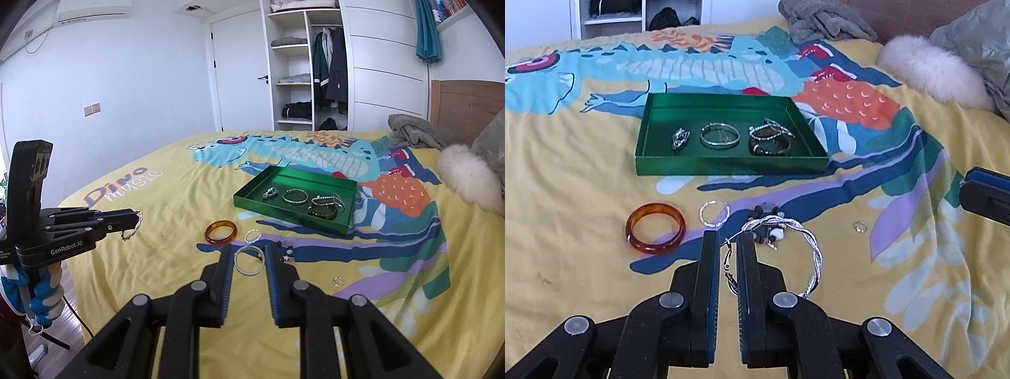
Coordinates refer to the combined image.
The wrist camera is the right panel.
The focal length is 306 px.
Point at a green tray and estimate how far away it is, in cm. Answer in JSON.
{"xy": [730, 163], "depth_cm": 45.0}
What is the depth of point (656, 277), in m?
0.313
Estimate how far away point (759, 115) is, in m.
0.625
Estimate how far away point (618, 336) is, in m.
0.067
